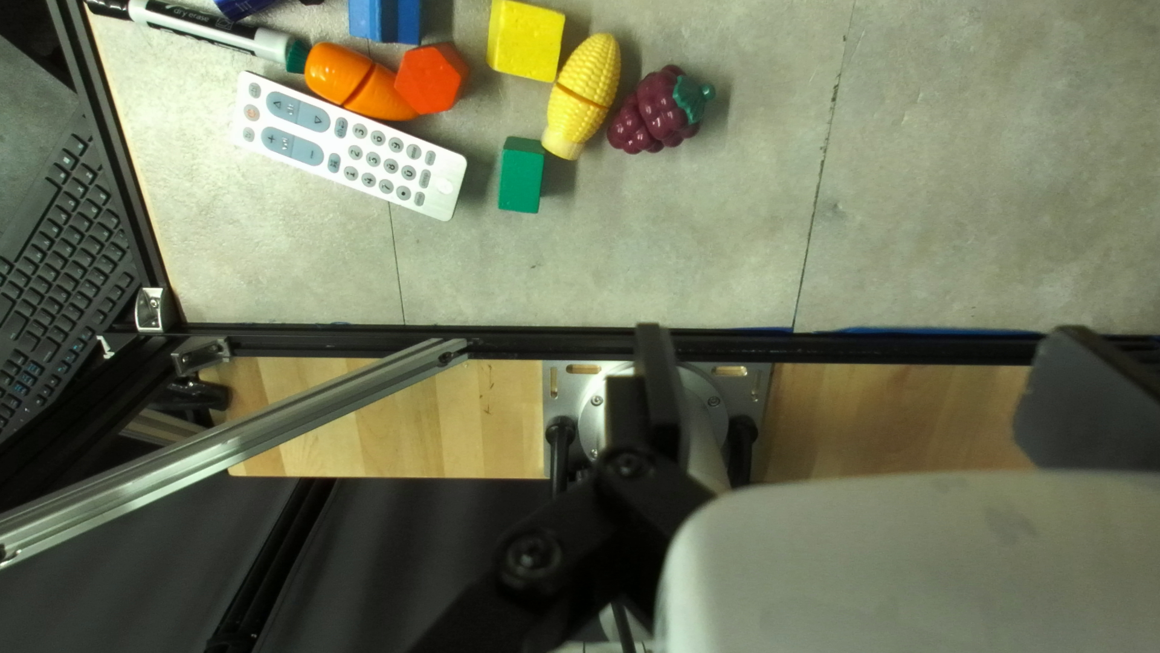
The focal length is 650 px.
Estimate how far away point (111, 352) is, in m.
0.49
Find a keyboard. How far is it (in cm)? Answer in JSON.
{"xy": [61, 279], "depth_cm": 63.1}
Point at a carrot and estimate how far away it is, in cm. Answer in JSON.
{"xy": [350, 82], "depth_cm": 39.5}
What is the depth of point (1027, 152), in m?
0.45
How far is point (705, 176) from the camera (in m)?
0.45
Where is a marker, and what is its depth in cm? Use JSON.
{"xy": [199, 29], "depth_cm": 39.3}
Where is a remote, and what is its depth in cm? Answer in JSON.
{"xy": [296, 127], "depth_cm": 41.6}
